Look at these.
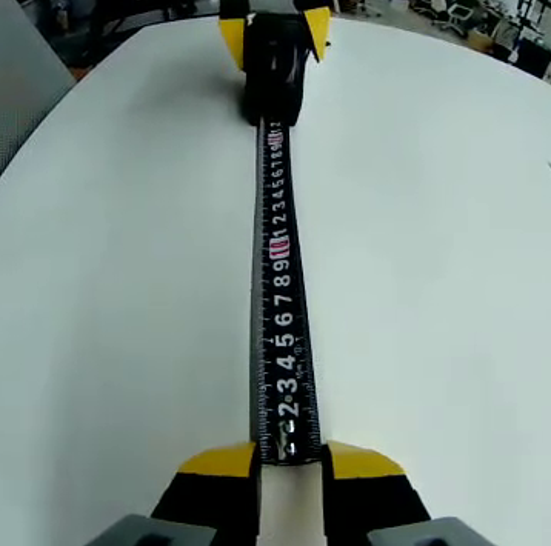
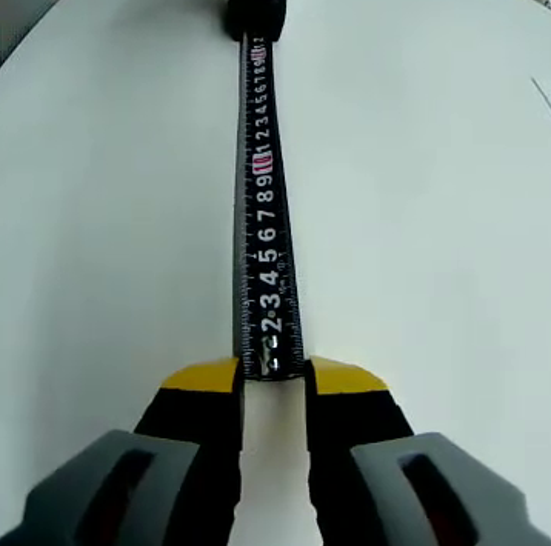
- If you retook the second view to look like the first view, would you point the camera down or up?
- up
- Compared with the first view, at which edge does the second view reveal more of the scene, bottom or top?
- bottom
